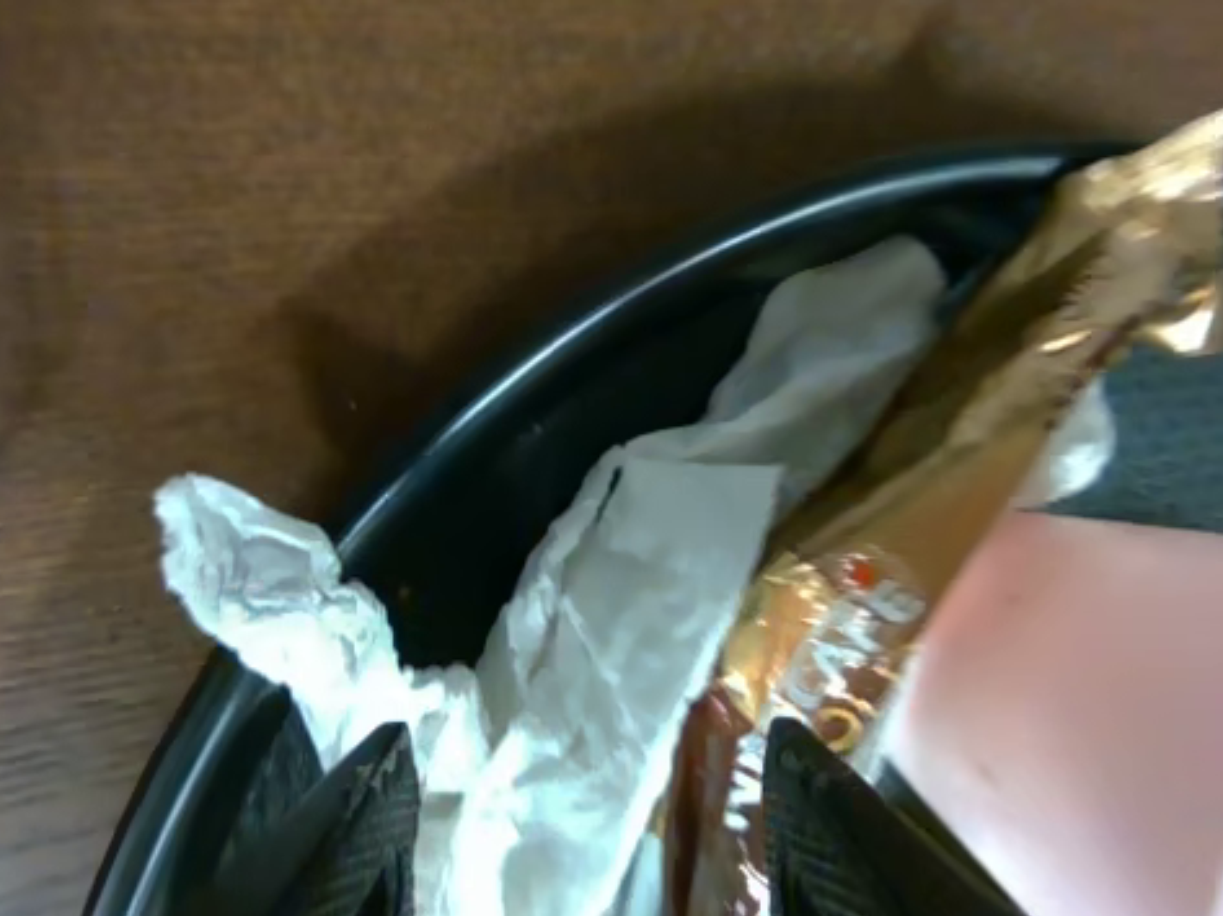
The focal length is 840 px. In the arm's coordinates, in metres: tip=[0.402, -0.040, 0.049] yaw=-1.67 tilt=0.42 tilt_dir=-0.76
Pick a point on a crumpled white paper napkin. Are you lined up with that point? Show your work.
Crumpled white paper napkin: pixel (621, 573)
Spot straight below the gripper: (531, 662)
Gap right in the picture ≈ 0.014 m
Gap up in the picture ≈ 0.013 m
Picture right, in the arm's axes = (cos(yaw), sin(yaw)) = (cos(-1.67), sin(-1.67)) = (-0.099, -0.995)
Picture up, in the arm's axes = (-sin(yaw), cos(yaw)) = (0.995, -0.099)
Move = gap right × picture right + gap up × picture up = 0.014 × (-0.099, -0.995) + 0.013 × (0.995, -0.099) = (0.012, -0.015) m
Target = tip + move = (0.402, -0.040) + (0.012, -0.015) = (0.414, -0.055) m
Length of the move = √(0.012² + (-0.015)²) = 0.019 m
Lined up (within 0.02 m)? 0.019 < 0.02, so yes
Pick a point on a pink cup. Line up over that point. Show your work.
Pink cup: pixel (1162, 699)
Spot straight below the gripper: (531, 662)
Gap right in the picture ≈ 0.068 m
Gap up in the picture ≈ 0.007 m (as if seen from straight overhead; perspective puts the point's pixel below the landing spot)
Picture right, in the arm's axes = (cos(yaw), sin(yaw)) = (cos(-1.67), sin(-1.67)) = (-0.099, -0.995)
Picture up, in the arm's axes = (-sin(yaw), cos(yaw)) = (0.995, -0.099)
Move = gap right × picture right + gap up × picture up = 0.068 × (-0.099, -0.995) + 0.007 × (0.995, -0.099) = (0.000, -0.068) m
Target = tip + move = (0.402, -0.040) + (0.000, -0.068) = (0.402, -0.108) m
Length of the move = √(0.000² + (-0.068)²) = 0.068 m
Already lined up (within 0.02 m)? 0.068 ≥ 0.02, so no
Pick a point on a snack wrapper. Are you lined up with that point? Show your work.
Snack wrapper: pixel (981, 363)
Spot straight below the gripper: (531, 662)
Gap right in the picture ≈ 0.073 m
Gap up in the picture ≈ 0.046 m
Picture right, in the arm's axes = (cos(yaw), sin(yaw)) = (cos(-1.67), sin(-1.67)) = (-0.099, -0.995)
Picture up, in the arm's axes = (-sin(yaw), cos(yaw)) = (0.995, -0.099)
Move = gap right × picture right + gap up × picture up = 0.073 × (-0.099, -0.995) + 0.046 × (0.995, -0.099) = (0.039, -0.077) m
Target = tip + move = (0.402, -0.040) + (0.039, -0.077) = (0.441, -0.117) m
Length of the move = √(0.039² + (-0.077)²) = 0.086 m
Lined up (within 0.02 m)? 0.086 ≥ 0.02, so no
